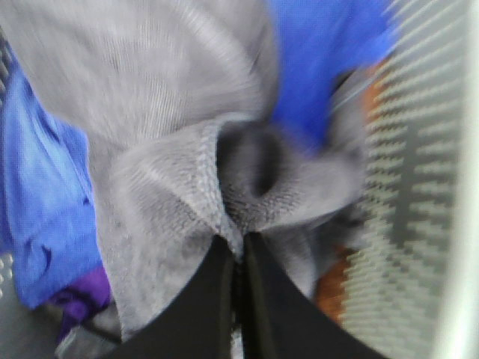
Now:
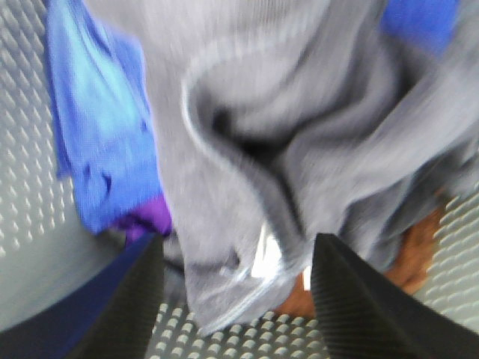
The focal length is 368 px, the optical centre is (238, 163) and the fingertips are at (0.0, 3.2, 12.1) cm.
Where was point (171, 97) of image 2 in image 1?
[110, 174]
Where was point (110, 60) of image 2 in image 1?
[57, 145]
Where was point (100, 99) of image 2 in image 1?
[46, 178]
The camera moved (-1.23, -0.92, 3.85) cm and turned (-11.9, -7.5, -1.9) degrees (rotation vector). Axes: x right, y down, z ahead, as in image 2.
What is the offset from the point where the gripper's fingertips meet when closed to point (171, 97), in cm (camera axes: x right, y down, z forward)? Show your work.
In image 1: (110, 174)
Lens distortion: small
With the camera's turn undone = (110, 174) rotated by (11.9, 7.5, 1.9) degrees = (161, 94)
Disparity in x = 161 - 171 = -10 px
Pixels from centre = 161 - 238 = -77 px
Depth = (focal length * move right - pixels from centre * move ahead) / disparity = (368 * (-1.23) - (-77) * 3.85) / (-10) = (-452.64 - (-296.45)) / (-10) = -156.19 / (-10) = 15.6 cm
Right of the camera = (x - centre x) * depth / focal length = (171 - 238) * 15.6 / 368 = -2.8 cm
Down from the camera = (y - centre y) * depth / focal length = (97 - 163) * 15.6 / 368 = -2.8 cm
Offset = (right, down, depth) - fingertips = (-2.8, -2.8, 15.6) - (0.0, 3.2, 12.1) = (-2.8, -6.0, 3.5) cm
Between the fingers? no
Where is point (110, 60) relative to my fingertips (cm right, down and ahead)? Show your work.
In image 1: (57, 145)
Lens distortion: small
With the camera's turn undone = (57, 145) rotated by (11.9, 7.5, 1.9) degrees = (111, 64)
Disparity in y = 64 - 60 = 4 px, too small to triangulate
Estimated depth ~ 19.8 cm
Right of the camera = (x - centre x) * depth / focal length = (110 - 238) * 19.8 / 368 = -6.9 cm
Down from the camera = (y - centre y) * depth / focal length = (60 - 163) * 19.8 / 368 = -5.5 cm
Offset = (right, down, depth) - fingertips = (-6.9, -5.5, 19.8) - (0.0, 3.2, 12.1) = (-6.9, -8.7, 7.7) cm
Between the fingers? no
